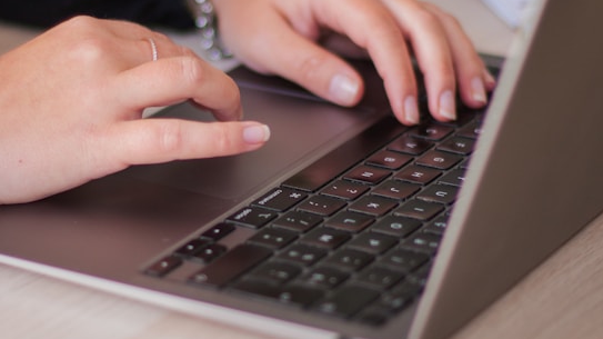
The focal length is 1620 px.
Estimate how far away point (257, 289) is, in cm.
65.0
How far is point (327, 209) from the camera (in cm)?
71.3
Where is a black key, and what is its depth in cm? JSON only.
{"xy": [345, 156], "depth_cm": 77.7}
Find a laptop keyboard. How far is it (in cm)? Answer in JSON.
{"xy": [345, 223], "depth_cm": 69.7}
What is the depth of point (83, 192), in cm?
75.1
